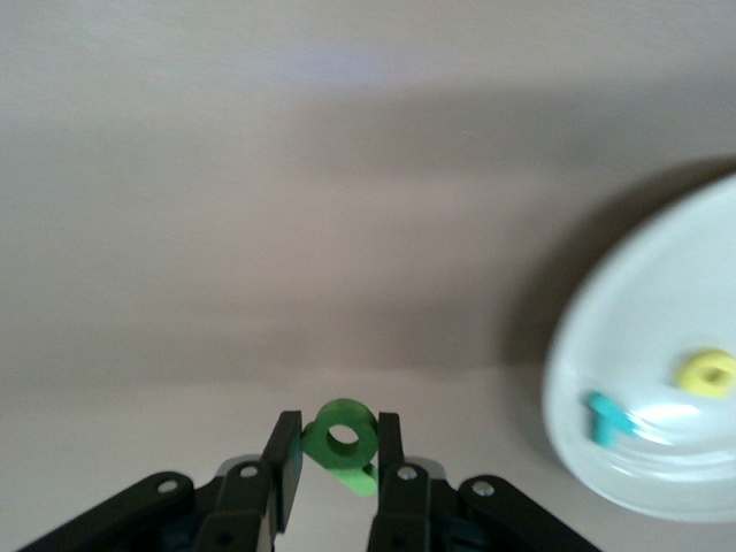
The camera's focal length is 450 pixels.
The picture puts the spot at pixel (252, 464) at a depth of 4.7 inches.
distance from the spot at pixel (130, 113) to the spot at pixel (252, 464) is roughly 5.8 inches
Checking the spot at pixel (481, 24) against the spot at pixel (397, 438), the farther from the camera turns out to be the spot at pixel (481, 24).
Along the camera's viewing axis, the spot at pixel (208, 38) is 6.7 inches out.
